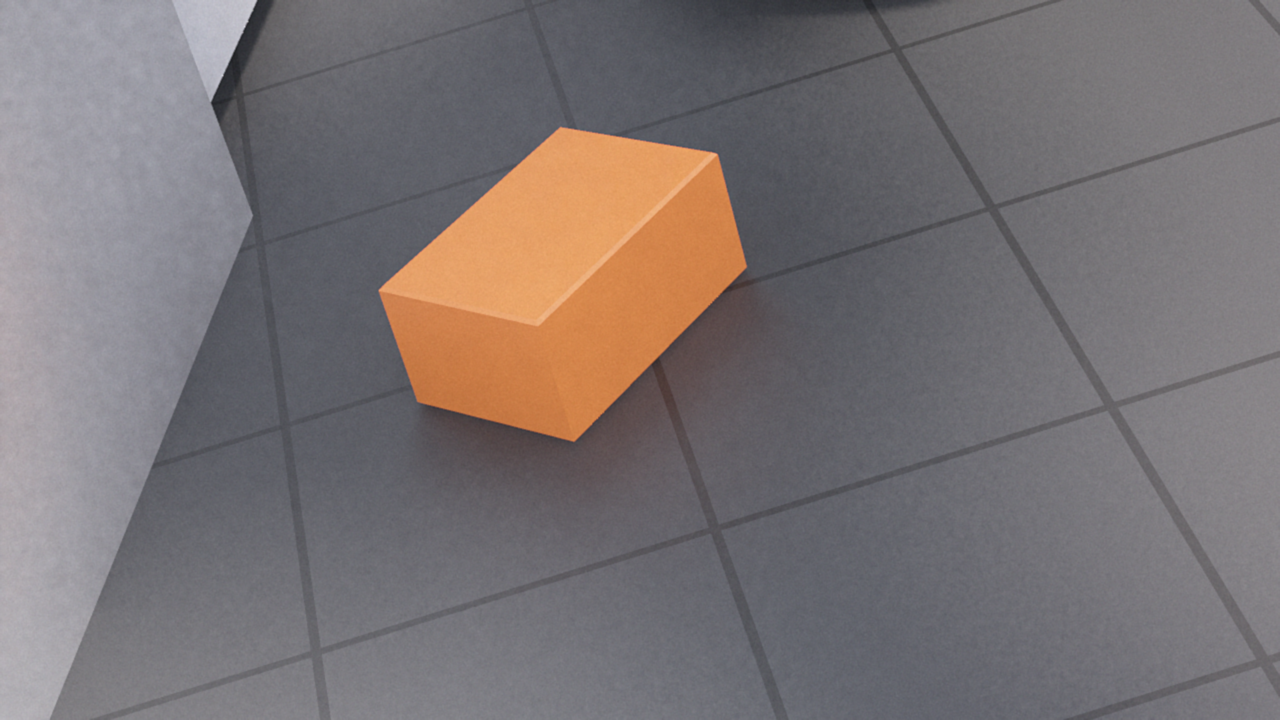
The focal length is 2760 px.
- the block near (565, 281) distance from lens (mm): 402
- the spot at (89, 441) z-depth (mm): 408
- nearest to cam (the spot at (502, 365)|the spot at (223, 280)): spot at (502, 365)
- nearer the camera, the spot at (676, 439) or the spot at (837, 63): spot at (676, 439)
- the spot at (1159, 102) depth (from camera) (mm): 446
